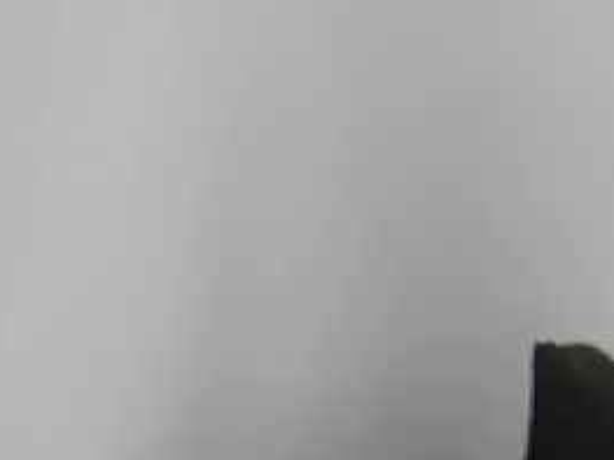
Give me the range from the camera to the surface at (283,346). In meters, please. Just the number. 0.332
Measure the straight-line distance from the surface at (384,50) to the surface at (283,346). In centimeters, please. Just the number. 10.3
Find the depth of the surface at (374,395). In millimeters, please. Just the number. 329
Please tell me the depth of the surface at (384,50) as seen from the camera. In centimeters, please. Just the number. 36.7
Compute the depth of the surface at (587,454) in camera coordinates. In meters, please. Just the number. 0.104
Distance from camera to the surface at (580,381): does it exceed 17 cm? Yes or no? No
